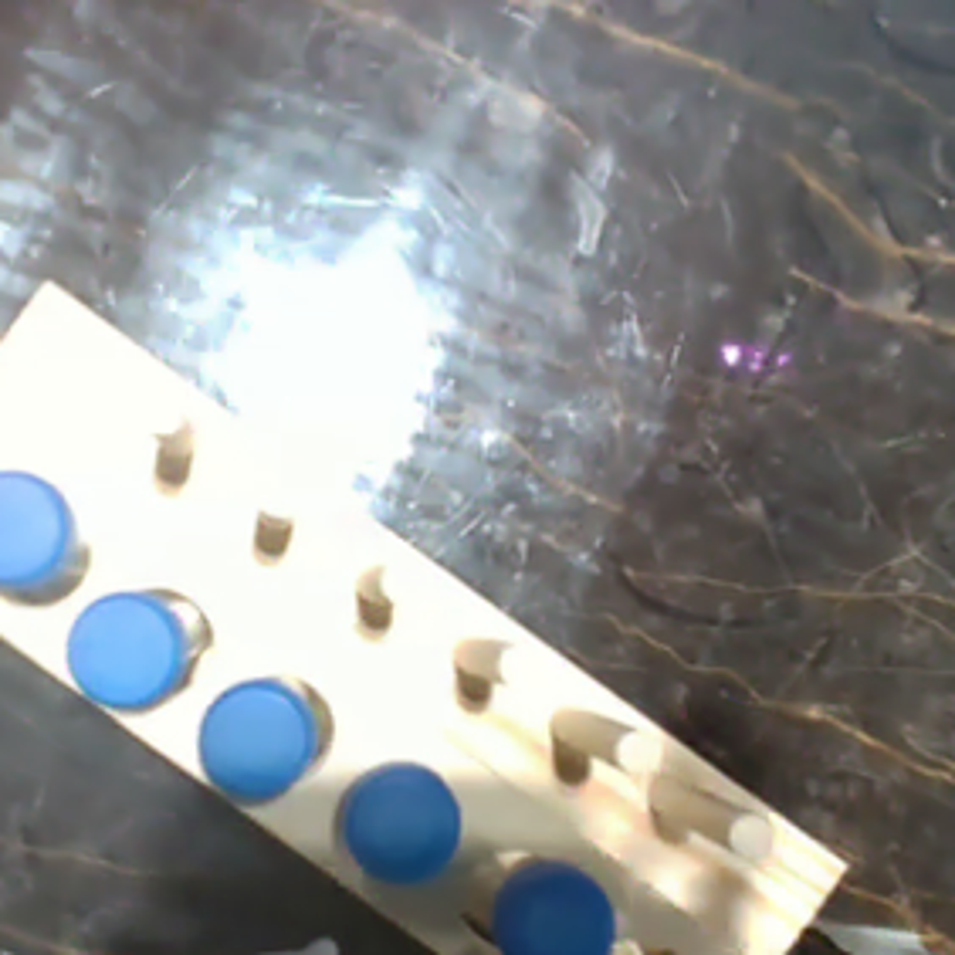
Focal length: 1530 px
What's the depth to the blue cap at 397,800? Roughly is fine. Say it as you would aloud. Twenty-seven centimetres
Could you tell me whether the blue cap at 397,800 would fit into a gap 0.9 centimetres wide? No
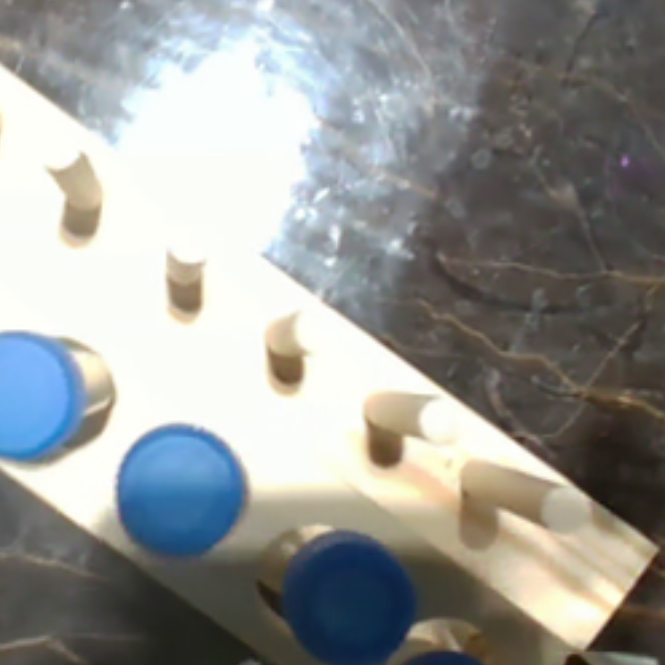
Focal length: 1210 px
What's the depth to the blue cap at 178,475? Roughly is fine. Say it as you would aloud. Nineteen centimetres
